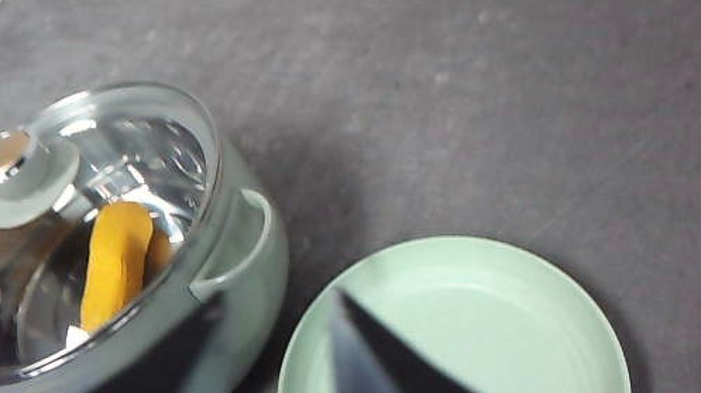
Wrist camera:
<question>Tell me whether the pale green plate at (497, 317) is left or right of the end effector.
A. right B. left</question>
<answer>A. right</answer>
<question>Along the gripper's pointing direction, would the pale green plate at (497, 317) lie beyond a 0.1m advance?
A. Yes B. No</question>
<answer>A. Yes</answer>
